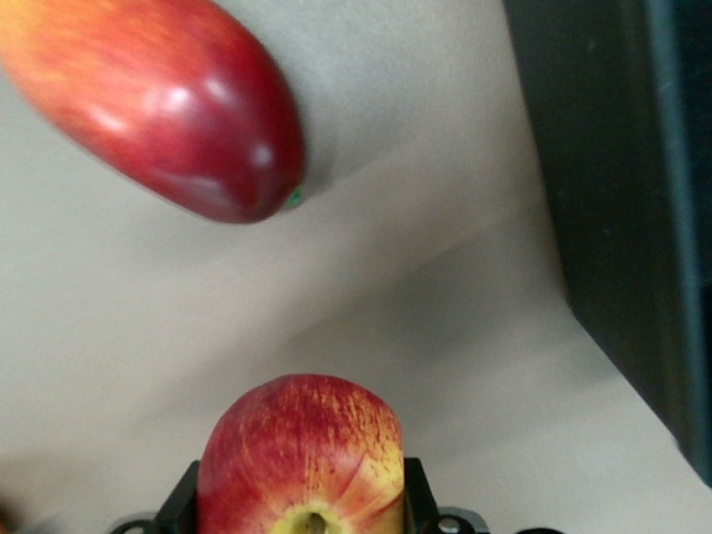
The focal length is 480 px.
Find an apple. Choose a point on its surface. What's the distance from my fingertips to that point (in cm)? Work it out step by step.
Where the fingertips would meet: at (307, 482), depth: about 16.4 cm
Apple: at (301, 486), depth: about 12.6 cm
Forward = object depth - fingertip depth = 12.6 - 16.4 = -3.8 cm
Right of the fingertips: about 0.1 cm
Down from the fingertips: about -1.3 cm
Straight-line distance = sqrt(forward^2 + right^2 + down^2) = sqrt((-3.8)^2 + 0.1^2 + (-1.3)^2) = 4.0 cm
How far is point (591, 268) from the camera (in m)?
0.180
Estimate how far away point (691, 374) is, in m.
0.127
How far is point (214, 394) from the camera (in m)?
0.240
